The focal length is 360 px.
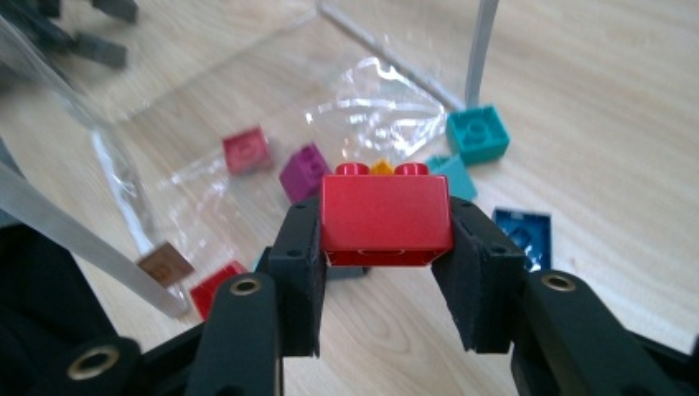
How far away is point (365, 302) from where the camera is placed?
0.211 m

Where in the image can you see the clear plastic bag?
[248, 106]

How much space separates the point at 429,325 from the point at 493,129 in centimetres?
13.4

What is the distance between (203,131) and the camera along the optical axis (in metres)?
0.296

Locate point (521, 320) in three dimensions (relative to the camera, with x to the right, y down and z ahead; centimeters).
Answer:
(3.5, 2.5, 7.1)

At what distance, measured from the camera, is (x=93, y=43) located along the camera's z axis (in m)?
0.324

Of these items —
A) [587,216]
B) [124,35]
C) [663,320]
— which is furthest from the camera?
[124,35]

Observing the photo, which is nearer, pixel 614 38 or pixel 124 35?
pixel 614 38

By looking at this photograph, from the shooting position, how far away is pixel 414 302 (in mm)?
207

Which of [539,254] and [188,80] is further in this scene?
[188,80]

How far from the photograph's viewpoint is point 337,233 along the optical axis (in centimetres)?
9.0

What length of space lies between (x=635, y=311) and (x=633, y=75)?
18.1 cm

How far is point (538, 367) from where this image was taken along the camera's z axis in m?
0.066

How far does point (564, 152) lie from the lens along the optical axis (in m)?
0.242

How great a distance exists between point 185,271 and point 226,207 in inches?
2.54

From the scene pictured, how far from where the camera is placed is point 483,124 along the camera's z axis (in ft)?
0.779

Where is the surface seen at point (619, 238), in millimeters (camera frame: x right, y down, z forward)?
(160, 24, 210)

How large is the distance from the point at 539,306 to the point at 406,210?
3.8cm
